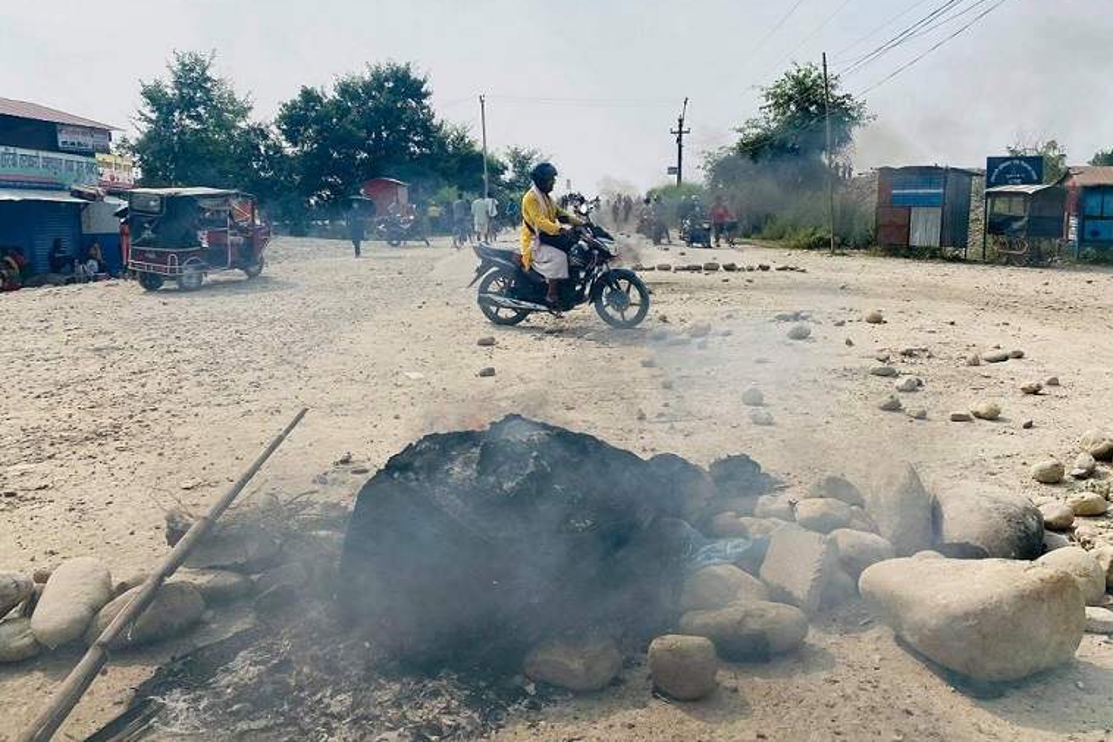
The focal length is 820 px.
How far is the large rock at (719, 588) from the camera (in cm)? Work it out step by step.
Endpoints: (680, 604), (767, 589)
Real span ≈ 34.5 cm
Apparent span = √((767 - 680)² + (604 - 589)²) = 88 px
Distance from the camera = focal length · real span / apparent span = 820 · 34.5 / 88 = 321.5 cm
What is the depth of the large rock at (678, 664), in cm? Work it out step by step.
Endpoints: (648, 667), (718, 667)
Real span ≈ 23.2 cm
Apparent span = 718 - 648 = 70 px
Distance from the camera = focal length · real span / apparent span = 820 · 23.2 / 70 = 271.8 cm
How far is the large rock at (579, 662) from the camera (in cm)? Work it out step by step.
Endpoints: (523, 665), (622, 665)
Real span ≈ 34.0 cm
Apparent span = 622 - 523 = 99 px
Distance from the camera = focal length · real span / apparent span = 820 · 34.0 / 99 = 281.6 cm
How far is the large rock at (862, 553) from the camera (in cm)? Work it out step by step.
Endpoints: (842, 568), (888, 541)
Real span ≈ 22.6 cm
Apparent span = √((888 - 842)² + (568 - 541)²) = 53 px
Distance from the camera = focal length · real span / apparent span = 820 · 22.6 / 53 = 349.7 cm
